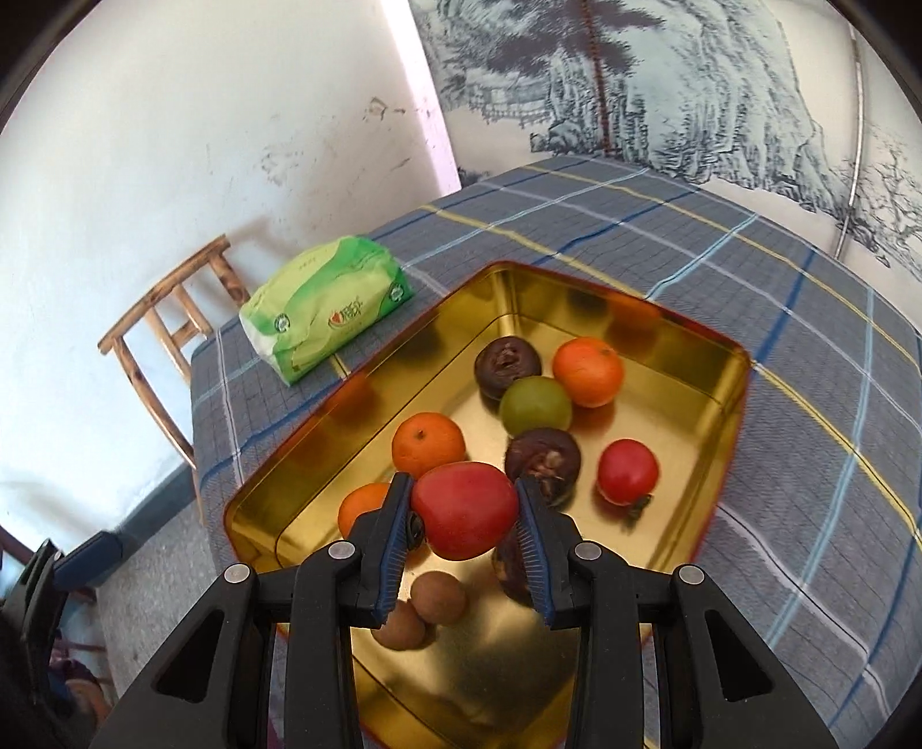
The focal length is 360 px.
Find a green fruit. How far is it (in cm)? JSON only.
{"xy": [535, 405], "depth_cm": 16.9}
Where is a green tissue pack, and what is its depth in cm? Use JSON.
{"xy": [325, 308], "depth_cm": 25.5}
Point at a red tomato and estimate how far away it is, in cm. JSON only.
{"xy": [627, 472], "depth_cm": 14.4}
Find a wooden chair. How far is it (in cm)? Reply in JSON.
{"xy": [164, 338], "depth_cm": 57.5}
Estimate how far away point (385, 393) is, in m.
0.21
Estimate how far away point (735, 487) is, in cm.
14.5
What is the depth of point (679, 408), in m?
0.18
